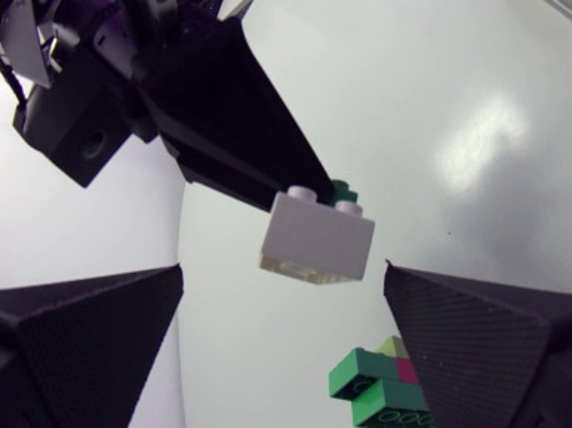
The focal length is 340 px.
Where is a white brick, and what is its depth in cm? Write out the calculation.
Pixel: (319, 239)
Edge pixels: (268, 224), (368, 252)
Size in the image = sqrt((368 - 268)**2 + (252 - 224)**2) = 104 px
Actual size ~ 3.0 cm
Depth = focal length * actual size / size in the image = 340 * 3.0 / 104 = 9.8 cm
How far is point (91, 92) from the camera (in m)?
0.134
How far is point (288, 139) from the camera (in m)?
0.122
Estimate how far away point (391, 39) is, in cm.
30.1
